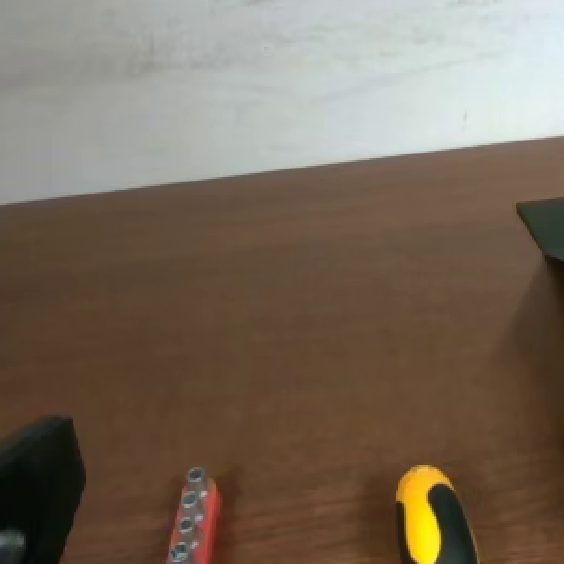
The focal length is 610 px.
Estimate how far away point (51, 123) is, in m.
0.597
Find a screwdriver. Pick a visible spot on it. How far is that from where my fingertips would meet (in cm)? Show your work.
Where the fingertips would meet: at (364, 444), depth: about 9.5 cm
Screwdriver: at (432, 518), depth: about 23.9 cm
Ahead = object depth - fingertip depth = 23.9 - 9.5 = 14.4 cm
Right of the fingertips: about 2.6 cm
Down from the fingertips: about 8.1 cm
Distance = sqrt(ahead^2 + right^2 + down^2) = sqrt(14.4^2 + 2.6^2 + 8.1^2) = 16.7 cm
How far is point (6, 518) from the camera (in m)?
0.077
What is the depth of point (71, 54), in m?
0.566
